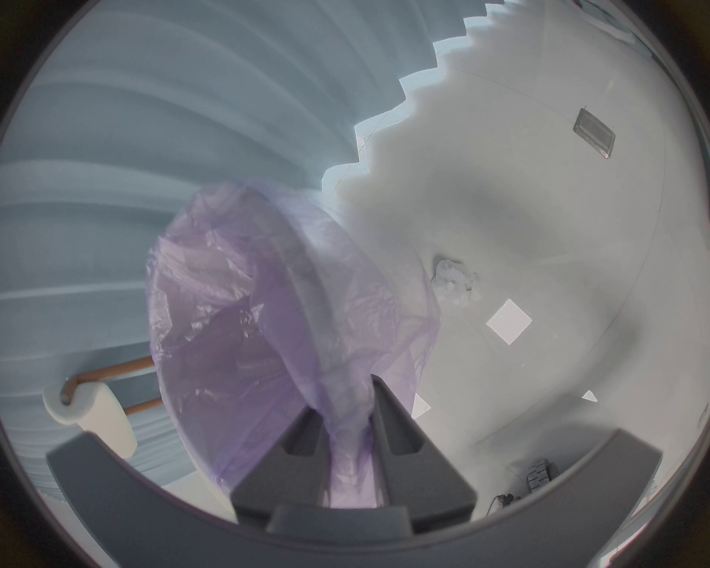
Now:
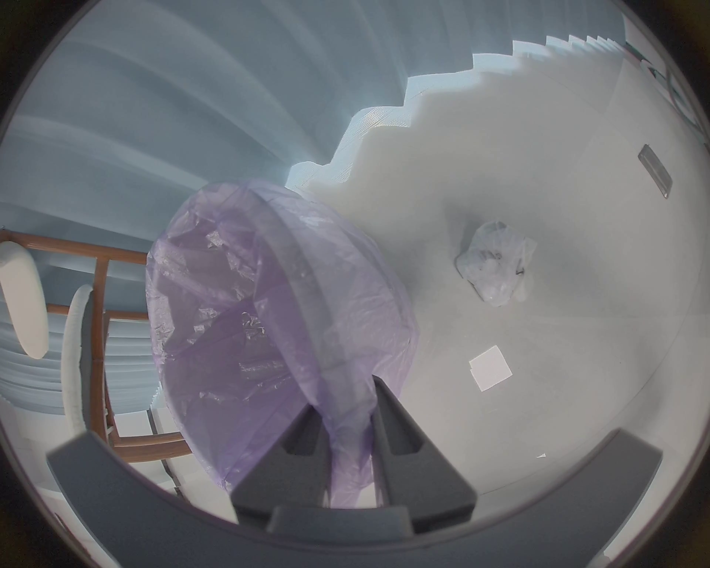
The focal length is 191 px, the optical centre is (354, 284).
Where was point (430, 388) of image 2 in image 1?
[439, 364]
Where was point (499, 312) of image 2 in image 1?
[468, 305]
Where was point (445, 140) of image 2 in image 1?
[401, 184]
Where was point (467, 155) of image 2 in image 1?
[421, 194]
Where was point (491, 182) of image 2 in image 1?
[442, 213]
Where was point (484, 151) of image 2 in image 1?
[433, 186]
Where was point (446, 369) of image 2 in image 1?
[445, 350]
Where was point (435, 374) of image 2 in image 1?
[439, 355]
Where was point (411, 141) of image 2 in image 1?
[375, 190]
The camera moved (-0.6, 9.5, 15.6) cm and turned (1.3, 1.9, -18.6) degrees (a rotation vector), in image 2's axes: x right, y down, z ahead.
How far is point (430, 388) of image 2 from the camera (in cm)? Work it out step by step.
In image 1: (439, 364)
Lens distortion: too large to triangulate
Estimated depth ≈ 28.9 cm
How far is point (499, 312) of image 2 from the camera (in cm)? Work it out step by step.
In image 1: (468, 305)
Lens distortion: too large to triangulate
Estimated depth ≈ 25.3 cm
